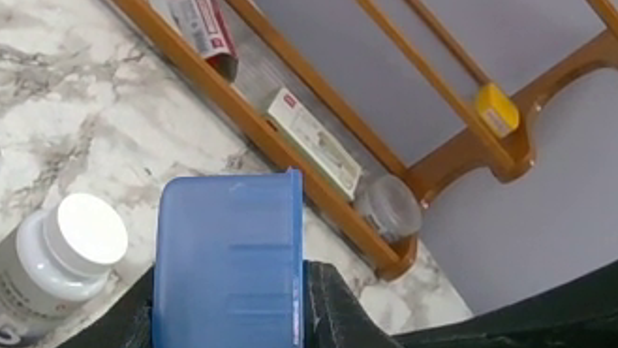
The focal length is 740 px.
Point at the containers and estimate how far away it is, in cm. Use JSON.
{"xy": [228, 262], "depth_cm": 11.2}
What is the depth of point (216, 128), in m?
0.640
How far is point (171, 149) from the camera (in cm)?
57.4
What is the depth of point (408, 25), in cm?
73.6
